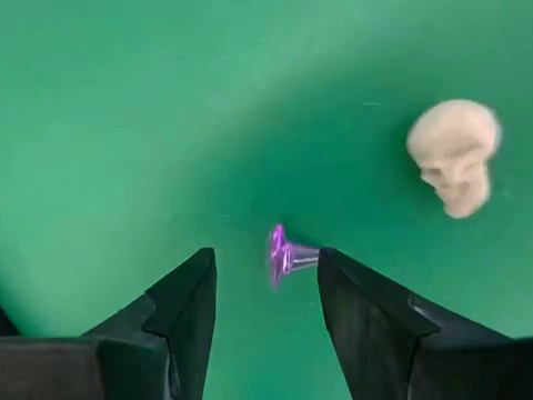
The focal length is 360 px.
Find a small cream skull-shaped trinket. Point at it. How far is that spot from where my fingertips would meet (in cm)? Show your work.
Where the fingertips would meet: pixel (266, 266), depth ≈ 11.0 cm
Small cream skull-shaped trinket: pixel (455, 132), depth ≈ 9.4 cm
Ahead = object depth - fingertip depth = 9.4 - 11.0 = -1.6 cm
Right of the fingertips ≈ 4.9 cm
Down from the fingertips ≈ -3.8 cm
Total distance = √(ahead² + right² + down²) = √((-1.6)² + 4.9² + (-3.8)²) = 6.4 cm
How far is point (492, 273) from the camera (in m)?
0.107
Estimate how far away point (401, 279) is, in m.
0.111
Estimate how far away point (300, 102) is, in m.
0.104
